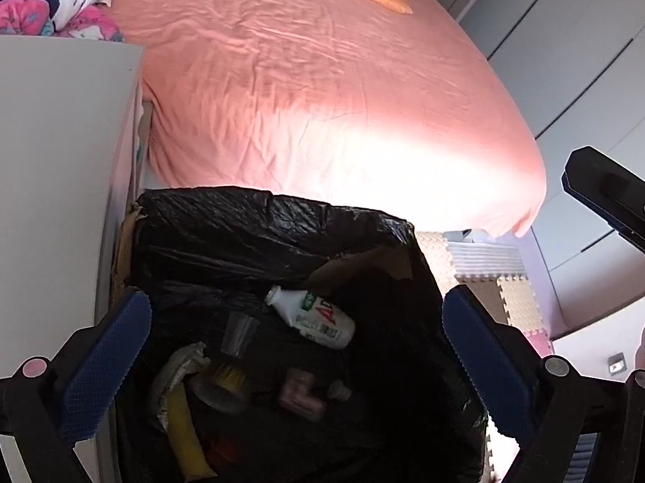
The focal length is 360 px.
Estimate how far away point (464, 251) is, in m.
1.41
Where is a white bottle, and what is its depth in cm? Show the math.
Location: (313, 317)
Edges: (299, 334), (320, 297)
Size in pixels = √((320 − 299)² + (334 − 297)²) = 43 px
Physical size ≈ 6.1 cm
Depth = focal length × physical size ÷ size in pixels = 360 × 6.1 ÷ 43 = 51.1 cm
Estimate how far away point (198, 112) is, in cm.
72.5
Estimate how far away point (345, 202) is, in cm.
102.4
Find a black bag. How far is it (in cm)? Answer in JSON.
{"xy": [275, 224], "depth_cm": 38.1}
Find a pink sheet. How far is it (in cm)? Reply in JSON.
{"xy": [310, 78], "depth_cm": 86.8}
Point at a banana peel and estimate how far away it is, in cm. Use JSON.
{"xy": [187, 434], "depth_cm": 35.7}
